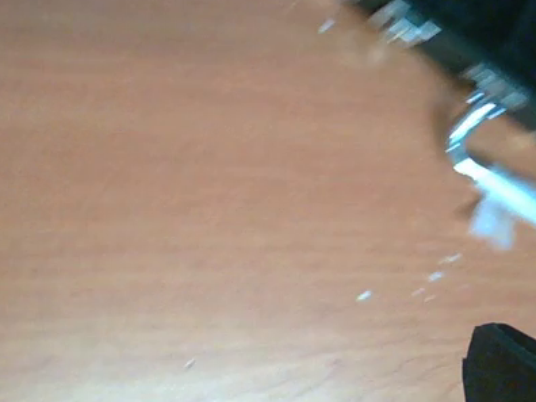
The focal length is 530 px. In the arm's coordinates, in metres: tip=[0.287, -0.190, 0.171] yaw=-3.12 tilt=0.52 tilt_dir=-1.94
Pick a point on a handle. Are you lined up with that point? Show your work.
Handle: at (529, 201)
Where the gripper would land: (151, 254)
Gap right in the picture ~ 0.197 m
Gap up in the picture ~ 0.025 m
Picture right, in the arm's axes = (cos(yaw), sin(yaw)) = (cos(-3.12), sin(-3.12)) = (-1.000, -0.022)
Picture up, in the arm's axes = (-sin(yaw), cos(yaw)) = (0.022, -1.000)
Move = gap right * picture right + gap up * picture up = 0.197 * (-1.000, -0.022) + 0.025 * (0.022, -1.000) = (-0.196, -0.029) m
Goal = tip + move = (0.287, -0.190) + (-0.196, -0.029) = (0.091, -0.219) m
Distance to move = sqrt((-0.196)**2 + (-0.029)**2) = 0.198 m
Lined up (within 0.02 m)? 0.198 >= 0.02, so no
